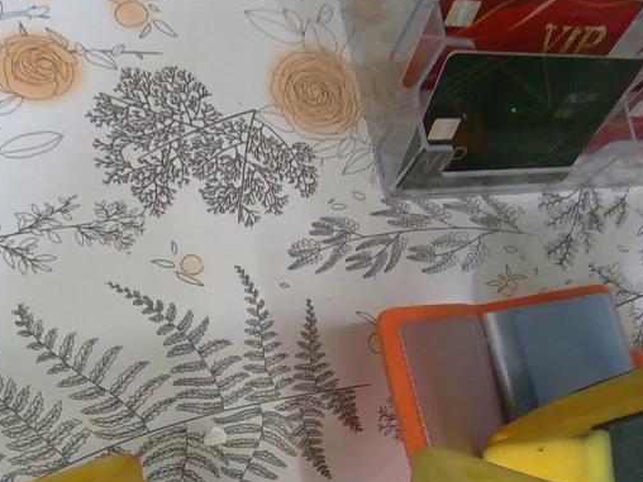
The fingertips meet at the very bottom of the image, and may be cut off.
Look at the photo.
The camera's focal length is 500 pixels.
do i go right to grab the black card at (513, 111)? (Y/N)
Y
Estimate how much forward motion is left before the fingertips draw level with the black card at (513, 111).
0.122 m along the approach axis.
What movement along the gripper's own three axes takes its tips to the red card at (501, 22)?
Should be 0.077 m to the right, 0.083 m up and 0.122 m forward.
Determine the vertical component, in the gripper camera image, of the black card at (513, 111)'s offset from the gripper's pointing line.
You need 0.054 m up.
